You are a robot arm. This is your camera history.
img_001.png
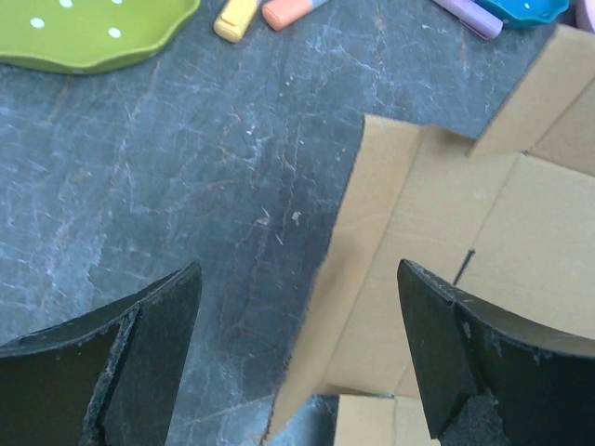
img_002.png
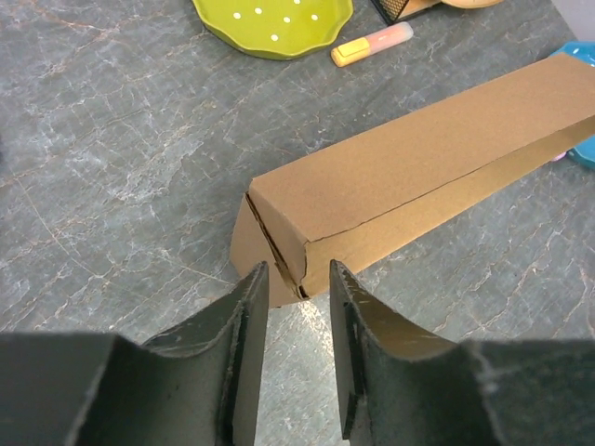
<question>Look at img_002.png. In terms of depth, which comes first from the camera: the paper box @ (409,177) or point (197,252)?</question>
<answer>The paper box @ (409,177).</answer>
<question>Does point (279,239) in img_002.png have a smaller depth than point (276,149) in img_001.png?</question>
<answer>Yep.</answer>
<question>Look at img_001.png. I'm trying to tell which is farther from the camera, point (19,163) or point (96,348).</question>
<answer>Point (19,163).</answer>
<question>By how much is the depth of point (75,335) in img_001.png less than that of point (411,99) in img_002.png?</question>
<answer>36.8 cm.</answer>
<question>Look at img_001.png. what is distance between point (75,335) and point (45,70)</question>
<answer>24.2 cm.</answer>
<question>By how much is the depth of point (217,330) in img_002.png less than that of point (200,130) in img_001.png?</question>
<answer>18.9 cm.</answer>
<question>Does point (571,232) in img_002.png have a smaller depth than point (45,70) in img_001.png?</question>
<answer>Nope.</answer>
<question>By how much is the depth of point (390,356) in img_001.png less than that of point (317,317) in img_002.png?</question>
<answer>12.6 cm.</answer>
